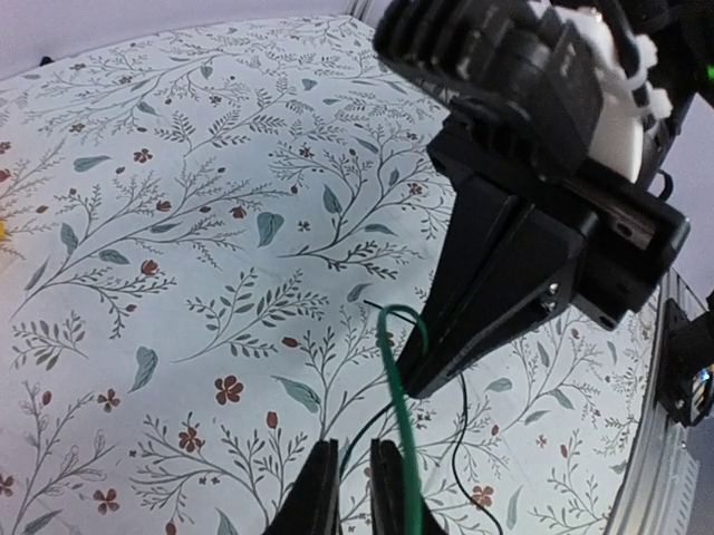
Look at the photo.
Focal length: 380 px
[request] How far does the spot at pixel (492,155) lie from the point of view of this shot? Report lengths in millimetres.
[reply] 120
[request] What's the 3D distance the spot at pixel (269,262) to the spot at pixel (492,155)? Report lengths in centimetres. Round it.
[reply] 17
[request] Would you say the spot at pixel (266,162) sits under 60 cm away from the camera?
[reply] Yep
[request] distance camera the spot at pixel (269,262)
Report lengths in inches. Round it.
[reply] 10
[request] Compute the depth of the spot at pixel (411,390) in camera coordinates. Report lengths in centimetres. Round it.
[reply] 13
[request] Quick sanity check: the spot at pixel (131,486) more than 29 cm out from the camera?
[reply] Nope
